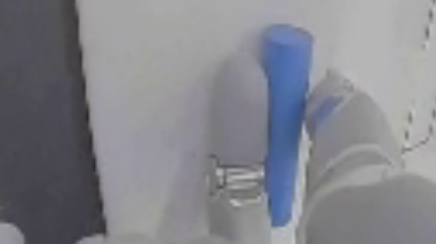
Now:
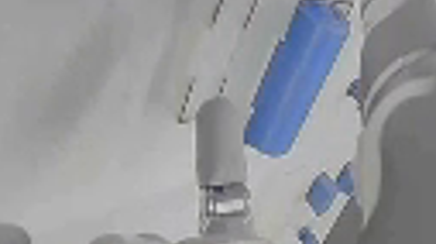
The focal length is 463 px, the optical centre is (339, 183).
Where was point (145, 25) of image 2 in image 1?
[369, 59]
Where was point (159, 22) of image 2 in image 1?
[379, 53]
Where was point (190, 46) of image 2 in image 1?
[406, 72]
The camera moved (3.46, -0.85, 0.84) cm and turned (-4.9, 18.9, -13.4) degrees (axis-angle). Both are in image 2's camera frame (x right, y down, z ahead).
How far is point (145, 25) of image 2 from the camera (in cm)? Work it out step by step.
Same point in image 1: (369, 59)
Lens distortion: too large to triangulate
Depth by eye ≈ 15.0 cm
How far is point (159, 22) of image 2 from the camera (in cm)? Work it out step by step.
Same point in image 1: (379, 53)
Lens distortion: too large to triangulate
Depth by eye ≈ 15.3 cm
